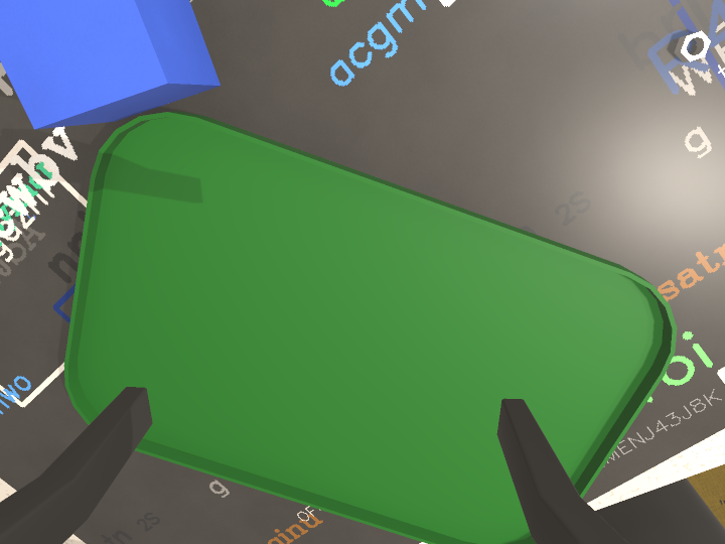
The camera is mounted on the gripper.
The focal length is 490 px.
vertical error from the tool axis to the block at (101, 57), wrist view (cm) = 7.0 up
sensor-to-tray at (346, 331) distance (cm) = 24.4
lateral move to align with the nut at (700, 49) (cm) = 13.6 to the right
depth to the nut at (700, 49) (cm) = 19.1
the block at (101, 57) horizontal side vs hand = left
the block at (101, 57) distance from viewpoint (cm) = 16.0
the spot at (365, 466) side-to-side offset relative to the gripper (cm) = 0.5 to the right
